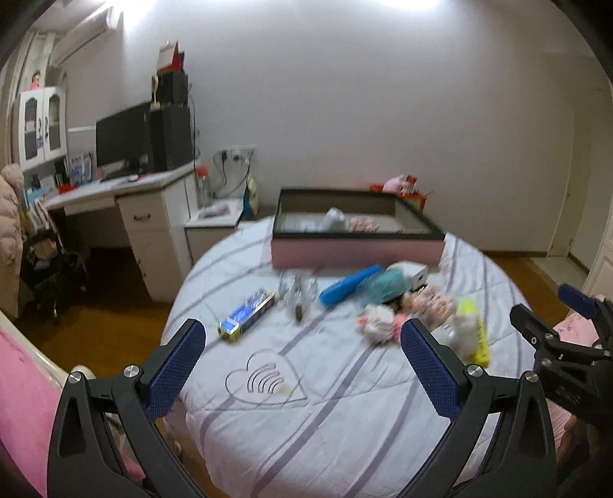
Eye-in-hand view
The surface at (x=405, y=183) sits 55.4in from the camera.
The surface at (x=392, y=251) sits 13.4in from the camera.
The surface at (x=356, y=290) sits 11.5in from the camera.
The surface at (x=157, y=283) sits 46.2in from the camera.
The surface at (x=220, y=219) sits 47.9in from the camera.
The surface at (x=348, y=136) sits 51.8in from the camera.
